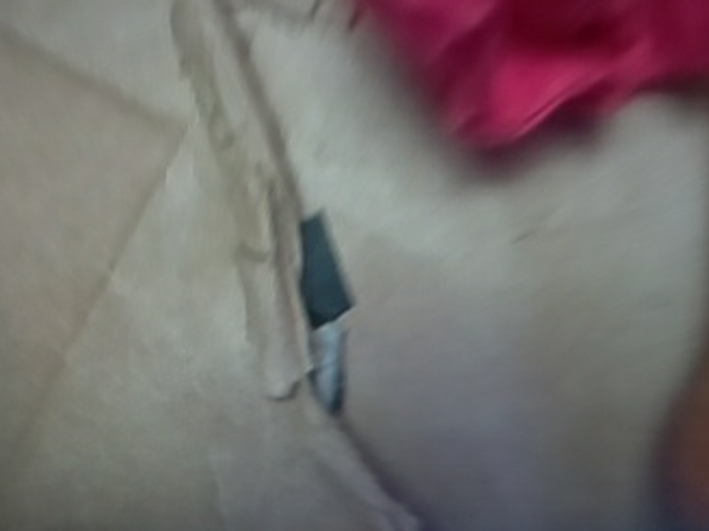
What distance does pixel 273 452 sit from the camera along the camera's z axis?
9.6 centimetres

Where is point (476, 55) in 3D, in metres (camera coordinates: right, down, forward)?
(0.012, -0.020, 0.072)

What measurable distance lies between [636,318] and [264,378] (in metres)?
0.05

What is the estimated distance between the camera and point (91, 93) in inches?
3.93

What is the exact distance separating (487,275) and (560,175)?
16 millimetres

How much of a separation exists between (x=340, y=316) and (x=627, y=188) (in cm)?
4.1

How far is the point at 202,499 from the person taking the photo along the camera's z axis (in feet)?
0.32

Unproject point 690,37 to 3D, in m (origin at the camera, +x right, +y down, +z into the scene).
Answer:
(0.037, -0.025, 0.081)

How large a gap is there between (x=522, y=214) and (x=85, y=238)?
60 millimetres

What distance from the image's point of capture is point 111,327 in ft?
0.33

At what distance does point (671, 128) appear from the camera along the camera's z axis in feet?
0.31

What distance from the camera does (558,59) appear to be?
78 mm

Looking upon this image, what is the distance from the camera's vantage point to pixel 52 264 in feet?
0.33

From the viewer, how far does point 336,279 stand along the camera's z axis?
97 mm

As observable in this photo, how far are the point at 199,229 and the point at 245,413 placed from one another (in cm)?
2.6

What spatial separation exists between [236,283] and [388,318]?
2.1 centimetres

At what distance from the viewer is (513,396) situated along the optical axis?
94 mm

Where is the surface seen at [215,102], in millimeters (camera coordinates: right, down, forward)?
(-19, -22, 98)
